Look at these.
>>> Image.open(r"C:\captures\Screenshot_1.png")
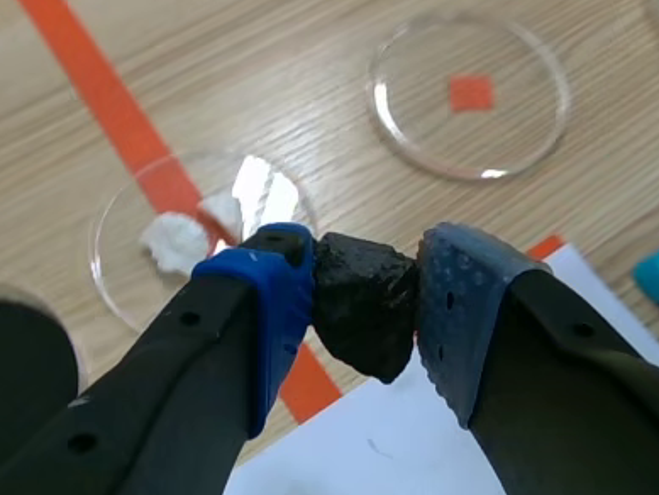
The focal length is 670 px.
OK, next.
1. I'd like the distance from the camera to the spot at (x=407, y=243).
About 10.9 in.
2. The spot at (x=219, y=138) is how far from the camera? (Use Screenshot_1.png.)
About 11.5 in.
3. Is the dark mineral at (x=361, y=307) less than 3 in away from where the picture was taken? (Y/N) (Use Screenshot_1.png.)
N.
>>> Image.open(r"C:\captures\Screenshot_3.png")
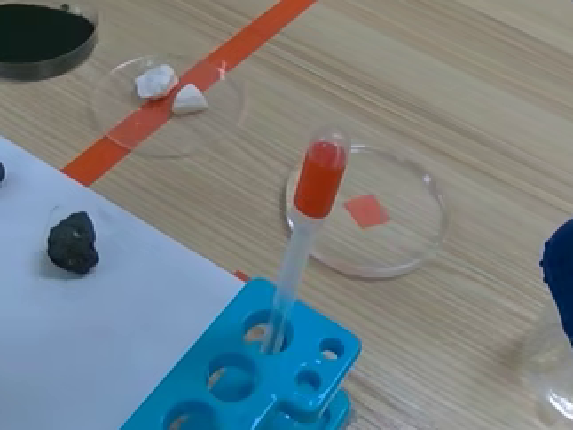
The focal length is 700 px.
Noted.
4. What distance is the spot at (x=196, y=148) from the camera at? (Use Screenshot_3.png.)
About 16.0 in.
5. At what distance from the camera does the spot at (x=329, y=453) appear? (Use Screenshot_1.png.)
About 9.4 in.
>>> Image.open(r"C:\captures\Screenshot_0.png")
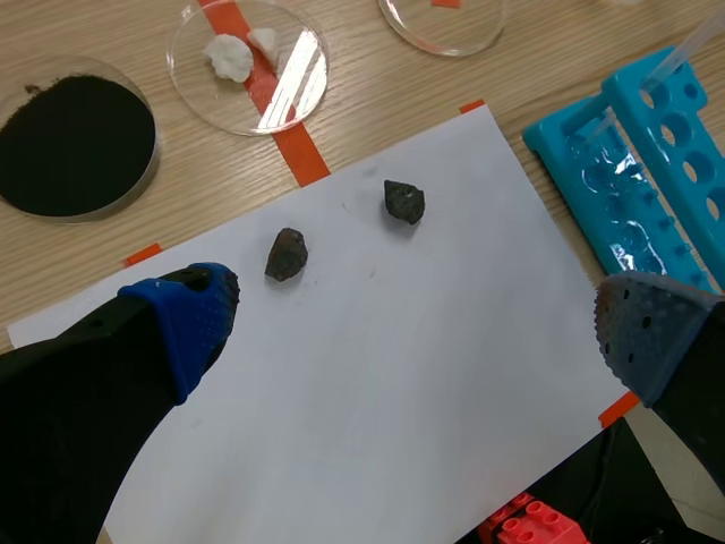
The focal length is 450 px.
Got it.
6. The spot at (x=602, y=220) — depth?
About 10.9 in.
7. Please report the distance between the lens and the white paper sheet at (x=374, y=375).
About 9.6 in.
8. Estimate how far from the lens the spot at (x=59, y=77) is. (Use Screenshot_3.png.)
About 17.1 in.
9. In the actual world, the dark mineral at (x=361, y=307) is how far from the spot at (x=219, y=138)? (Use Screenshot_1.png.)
About 6.6 in.
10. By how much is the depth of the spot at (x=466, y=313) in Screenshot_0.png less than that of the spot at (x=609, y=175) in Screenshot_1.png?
1.6 in.
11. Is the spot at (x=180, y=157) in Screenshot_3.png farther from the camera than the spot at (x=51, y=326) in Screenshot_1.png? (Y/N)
Y.
